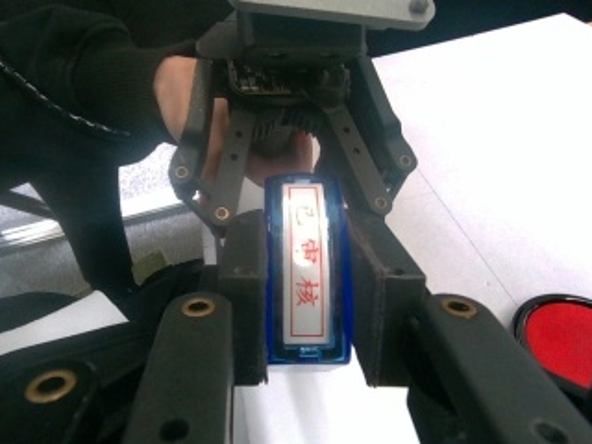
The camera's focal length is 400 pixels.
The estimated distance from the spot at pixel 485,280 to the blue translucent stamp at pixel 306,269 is 0.239 meters.
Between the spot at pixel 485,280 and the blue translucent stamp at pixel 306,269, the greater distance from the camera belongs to the spot at pixel 485,280.
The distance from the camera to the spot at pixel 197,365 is 0.055 meters.
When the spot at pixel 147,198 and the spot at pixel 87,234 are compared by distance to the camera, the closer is the spot at pixel 87,234.
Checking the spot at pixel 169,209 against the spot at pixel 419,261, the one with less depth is the spot at pixel 419,261.
